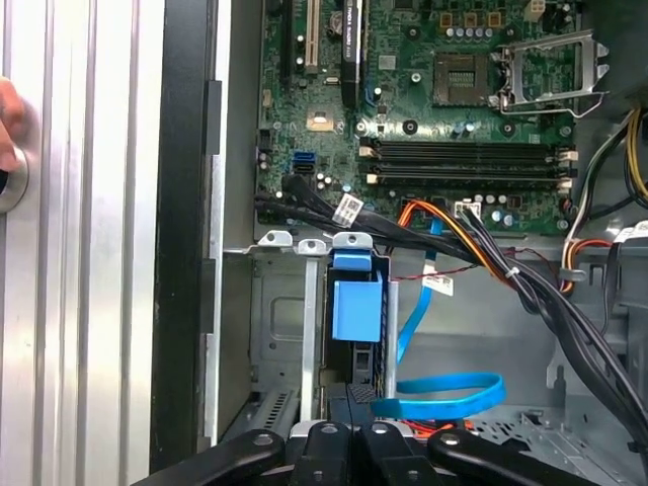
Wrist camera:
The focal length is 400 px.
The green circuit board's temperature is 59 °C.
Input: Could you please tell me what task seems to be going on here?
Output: A gripper seems to be working inside an open desktop computer, perhaps to take it apart or put it together.
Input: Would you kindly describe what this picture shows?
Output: The picture shows an open computer case with a green circuit board, bundles of cables and blue plastic parts, with a black gripper at the bottom edge and a ridged metal surface on the left.
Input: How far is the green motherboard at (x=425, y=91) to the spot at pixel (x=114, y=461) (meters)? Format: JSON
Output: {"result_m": 0.410}
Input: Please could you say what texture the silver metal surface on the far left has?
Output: Long parallel ridges and grooves
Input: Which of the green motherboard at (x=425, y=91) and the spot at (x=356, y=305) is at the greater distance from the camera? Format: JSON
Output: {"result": "green motherboard"}
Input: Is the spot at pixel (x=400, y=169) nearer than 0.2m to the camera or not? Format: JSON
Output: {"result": false}
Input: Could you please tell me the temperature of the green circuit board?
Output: The green circuit board's temperature is 59 °C.
